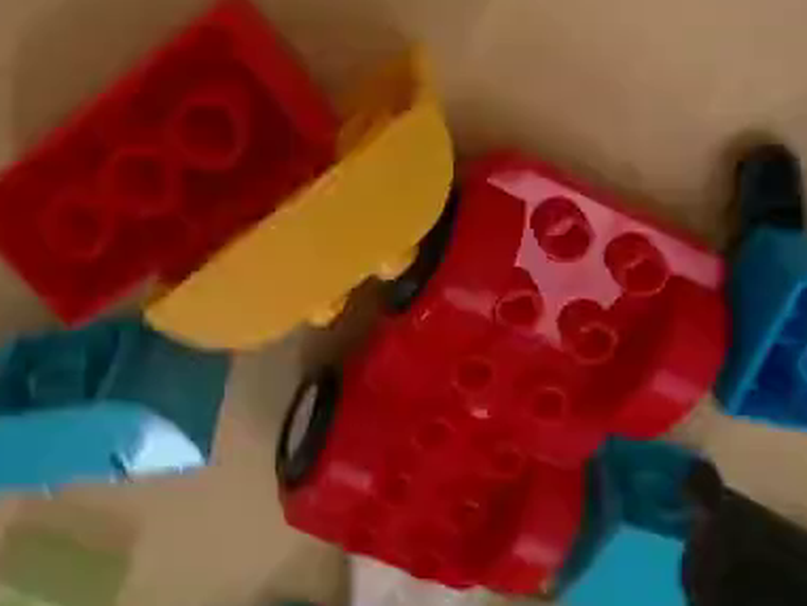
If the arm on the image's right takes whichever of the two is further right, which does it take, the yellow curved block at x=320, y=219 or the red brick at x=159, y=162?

the yellow curved block

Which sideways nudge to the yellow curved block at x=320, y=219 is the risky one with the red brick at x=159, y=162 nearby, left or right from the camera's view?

left

